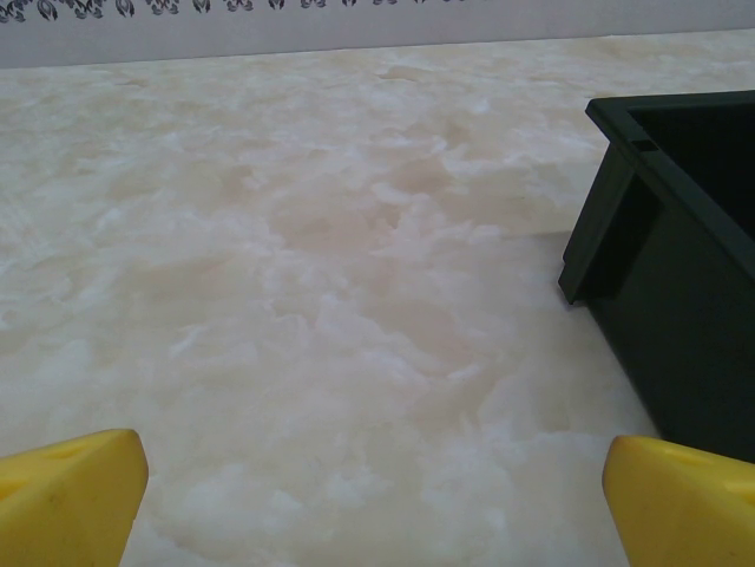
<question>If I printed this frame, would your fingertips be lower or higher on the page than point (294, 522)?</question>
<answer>Higher.</answer>
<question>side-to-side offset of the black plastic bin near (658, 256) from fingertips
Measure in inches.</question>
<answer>Right: 3.8 in.</answer>
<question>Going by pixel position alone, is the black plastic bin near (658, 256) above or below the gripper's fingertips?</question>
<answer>Above.</answer>
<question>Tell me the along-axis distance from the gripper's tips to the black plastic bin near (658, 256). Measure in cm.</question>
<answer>About 7.4 cm.</answer>
